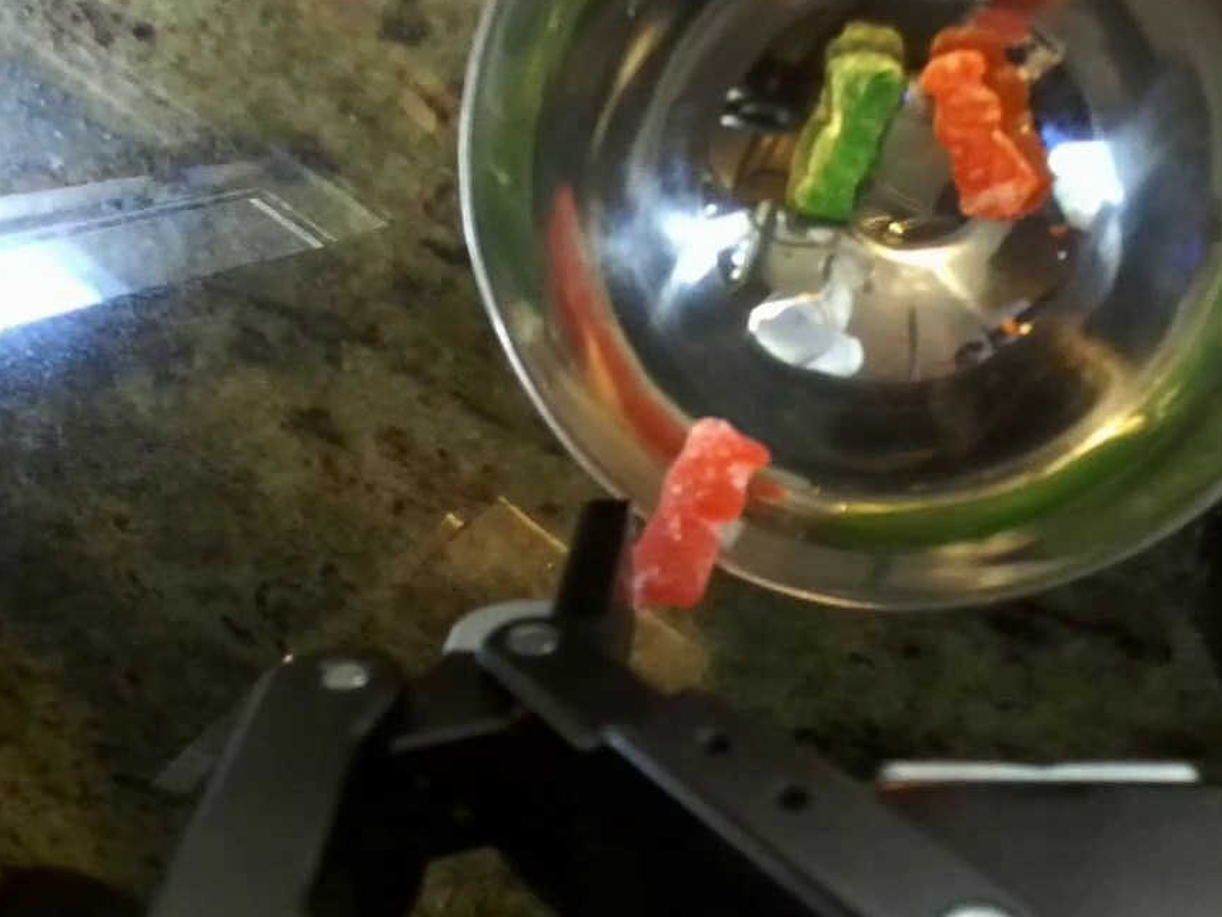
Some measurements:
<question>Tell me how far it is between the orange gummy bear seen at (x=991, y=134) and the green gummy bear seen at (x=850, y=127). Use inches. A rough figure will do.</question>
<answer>~1 inch</answer>
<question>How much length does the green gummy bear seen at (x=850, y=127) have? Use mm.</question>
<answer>~30 millimetres</answer>
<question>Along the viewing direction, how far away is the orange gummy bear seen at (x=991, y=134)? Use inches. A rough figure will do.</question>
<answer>~7 inches</answer>
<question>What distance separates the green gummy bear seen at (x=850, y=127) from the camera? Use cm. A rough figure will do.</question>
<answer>~18 centimetres</answer>
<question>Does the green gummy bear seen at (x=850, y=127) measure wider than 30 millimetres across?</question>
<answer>No</answer>
